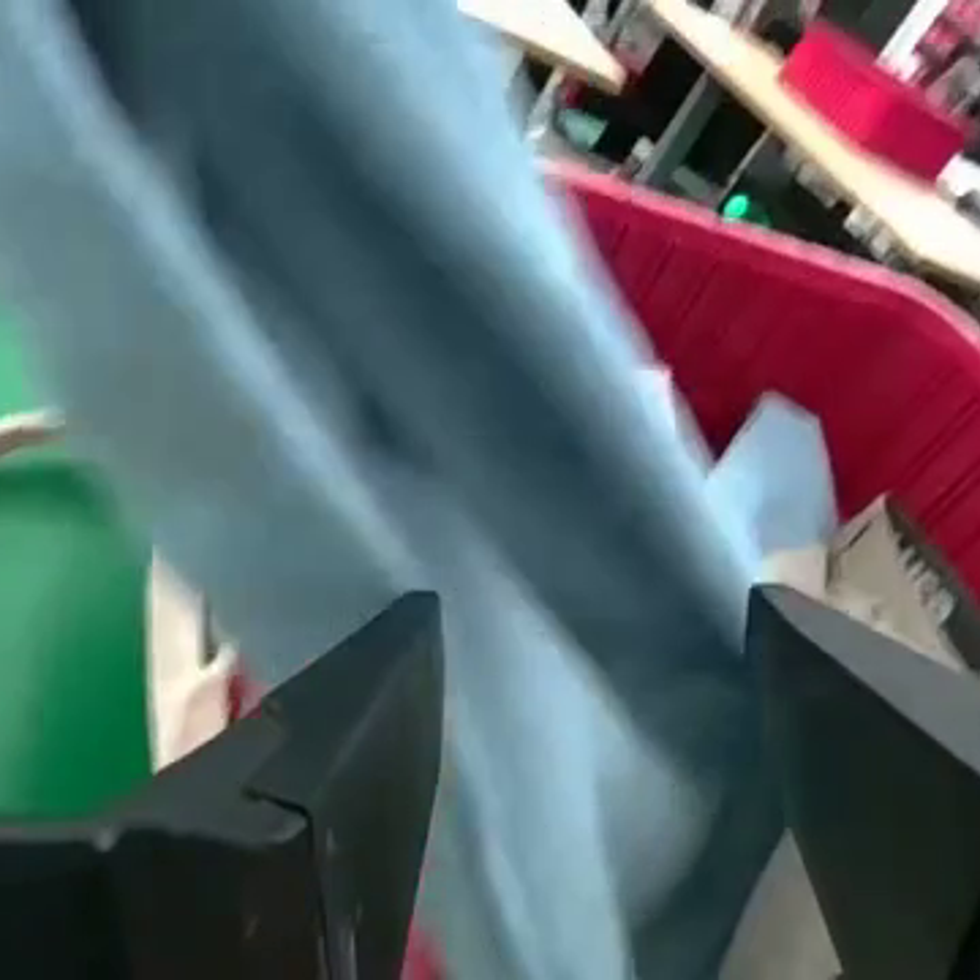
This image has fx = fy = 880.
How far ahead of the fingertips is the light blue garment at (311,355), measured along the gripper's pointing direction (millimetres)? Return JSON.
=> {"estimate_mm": 27}
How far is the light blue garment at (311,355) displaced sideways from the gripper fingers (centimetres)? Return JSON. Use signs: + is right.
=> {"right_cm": -3.7}
